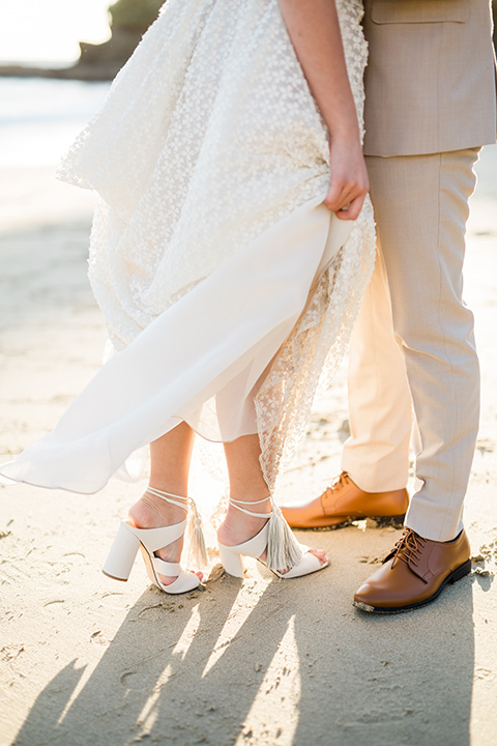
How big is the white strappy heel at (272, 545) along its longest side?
0.22 m.
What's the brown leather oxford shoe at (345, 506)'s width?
0.10 m.
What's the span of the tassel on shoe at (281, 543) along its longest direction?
0.15 m.
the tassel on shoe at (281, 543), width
0.06 m.
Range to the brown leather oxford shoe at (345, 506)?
2.40 m.
